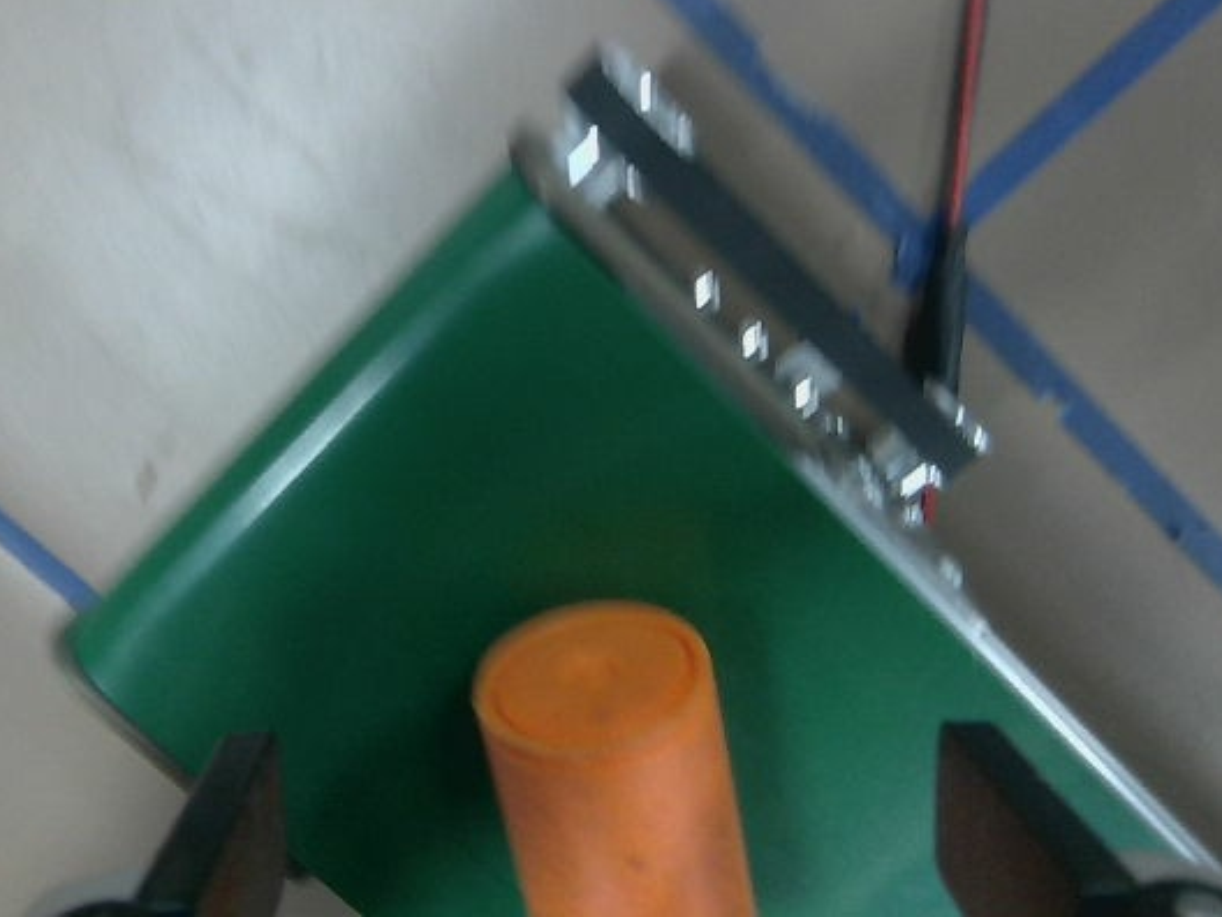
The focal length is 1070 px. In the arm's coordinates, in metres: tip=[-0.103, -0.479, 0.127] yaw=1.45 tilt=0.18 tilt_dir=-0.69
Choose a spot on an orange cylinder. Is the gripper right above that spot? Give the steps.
Orange cylinder: pixel (593, 698)
Spot straight below the gripper: (606, 566)
Error right in the image ≈ -0.003 m
Error up in the image ≈ -0.018 m
Image right, in the arm's axes = (cos(yaw), sin(yaw)) = (cos(1.45), sin(1.45)) = (0.121, 0.993)
Image up, in the arm's axes = (-sin(yaw), cos(yaw)) = (-0.993, 0.121)
Move = error right × image right + error up × image up = -0.003 × (0.121, 0.993) + (-0.018) × (-0.993, 0.121) = (0.018, -0.005) m
Goal = tip + move = (-0.103, -0.479) + (0.018, -0.005) = (-0.085, -0.484) m
Length of the move = √(0.018² + (-0.005)²) = 0.019 m
Lined up (within 0.02 m)? 0.019 < 0.02, so yes
